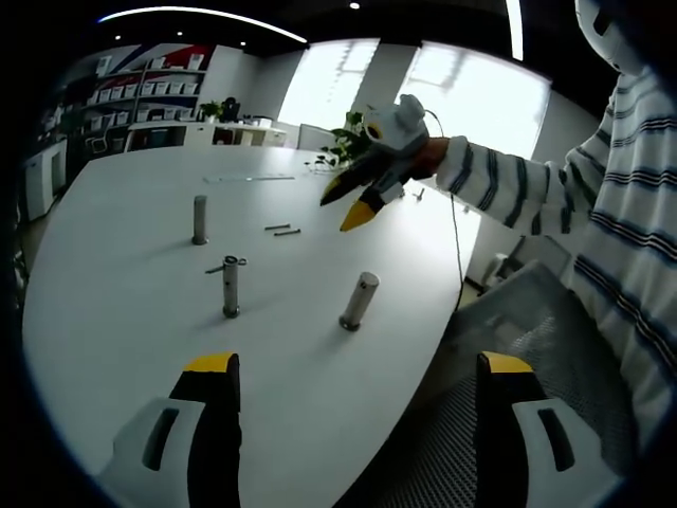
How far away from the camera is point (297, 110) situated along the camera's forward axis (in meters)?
3.255

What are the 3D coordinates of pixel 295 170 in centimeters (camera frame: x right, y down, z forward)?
(-21.7, -32.7, 76.5)

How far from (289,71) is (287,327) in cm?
485.3

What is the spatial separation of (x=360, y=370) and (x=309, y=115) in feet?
12.999

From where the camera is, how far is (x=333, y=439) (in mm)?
130

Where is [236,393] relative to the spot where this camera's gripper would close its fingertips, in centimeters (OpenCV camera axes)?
(-5.4, -0.1, -4.1)

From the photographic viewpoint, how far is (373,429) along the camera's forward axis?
0.483 feet

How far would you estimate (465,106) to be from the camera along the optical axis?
1.891 m

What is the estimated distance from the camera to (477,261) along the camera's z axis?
2.275m

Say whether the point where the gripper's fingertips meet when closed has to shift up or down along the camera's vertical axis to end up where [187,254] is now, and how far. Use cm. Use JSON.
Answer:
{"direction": "up", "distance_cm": 6.5}

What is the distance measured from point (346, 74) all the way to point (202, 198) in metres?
3.642

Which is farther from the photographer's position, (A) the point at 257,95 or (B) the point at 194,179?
(A) the point at 257,95

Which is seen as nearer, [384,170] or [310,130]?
[384,170]

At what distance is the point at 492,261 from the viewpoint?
4.191 feet

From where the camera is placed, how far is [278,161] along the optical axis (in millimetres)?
825

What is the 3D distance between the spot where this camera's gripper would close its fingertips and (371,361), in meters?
0.105

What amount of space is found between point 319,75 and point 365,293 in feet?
13.564

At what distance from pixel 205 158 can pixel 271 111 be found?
4074mm

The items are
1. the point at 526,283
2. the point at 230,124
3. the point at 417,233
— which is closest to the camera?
the point at 526,283

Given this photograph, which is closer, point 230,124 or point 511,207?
point 511,207

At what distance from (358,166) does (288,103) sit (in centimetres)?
427.9

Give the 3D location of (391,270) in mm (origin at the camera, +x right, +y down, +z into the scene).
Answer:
(64, 18, 379)

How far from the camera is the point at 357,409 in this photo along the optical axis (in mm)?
160

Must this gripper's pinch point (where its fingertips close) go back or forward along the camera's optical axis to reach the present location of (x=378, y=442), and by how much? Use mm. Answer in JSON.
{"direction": "forward", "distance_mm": 21}

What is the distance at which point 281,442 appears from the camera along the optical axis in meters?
0.115

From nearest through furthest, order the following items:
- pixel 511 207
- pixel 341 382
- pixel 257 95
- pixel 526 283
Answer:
pixel 341 382 → pixel 526 283 → pixel 511 207 → pixel 257 95

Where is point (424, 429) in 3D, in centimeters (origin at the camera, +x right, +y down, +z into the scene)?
(6.9, 16.7, 16.8)
